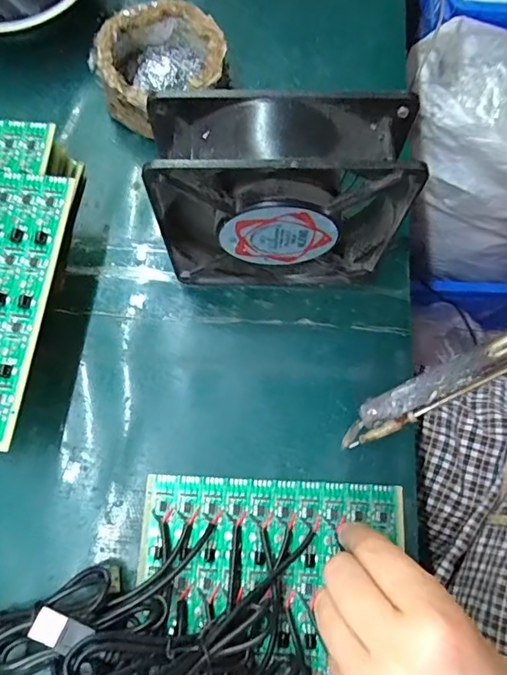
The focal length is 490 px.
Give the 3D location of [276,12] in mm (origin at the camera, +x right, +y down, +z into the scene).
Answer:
(17, -242, 363)

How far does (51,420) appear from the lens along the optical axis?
287 mm

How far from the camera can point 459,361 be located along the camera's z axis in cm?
22.4

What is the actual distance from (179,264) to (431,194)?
636mm

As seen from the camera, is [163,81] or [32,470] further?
[163,81]

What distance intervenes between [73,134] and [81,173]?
0.110ft

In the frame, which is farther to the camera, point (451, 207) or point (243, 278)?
point (451, 207)

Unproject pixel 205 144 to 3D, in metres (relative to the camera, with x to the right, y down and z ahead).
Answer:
(-0.021, -0.085, 0.215)

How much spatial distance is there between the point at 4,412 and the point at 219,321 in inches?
5.05

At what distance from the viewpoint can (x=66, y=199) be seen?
0.28 metres

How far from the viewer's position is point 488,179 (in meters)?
0.73

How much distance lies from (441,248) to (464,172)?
0.17 meters

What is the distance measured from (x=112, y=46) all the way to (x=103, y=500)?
280 mm

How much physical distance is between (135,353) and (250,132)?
149 mm

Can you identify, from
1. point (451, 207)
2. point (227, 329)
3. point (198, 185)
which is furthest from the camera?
point (451, 207)

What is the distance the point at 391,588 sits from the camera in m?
0.20

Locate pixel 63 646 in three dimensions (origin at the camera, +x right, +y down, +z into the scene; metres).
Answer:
(-0.083, 0.136, 0.217)

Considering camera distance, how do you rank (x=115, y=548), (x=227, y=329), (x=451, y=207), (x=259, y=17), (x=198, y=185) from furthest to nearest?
(x=451, y=207) → (x=259, y=17) → (x=227, y=329) → (x=115, y=548) → (x=198, y=185)

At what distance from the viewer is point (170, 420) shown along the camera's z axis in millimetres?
287

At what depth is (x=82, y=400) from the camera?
28.9 centimetres

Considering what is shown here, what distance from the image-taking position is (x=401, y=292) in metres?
0.32

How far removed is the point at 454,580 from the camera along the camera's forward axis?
1.205 feet
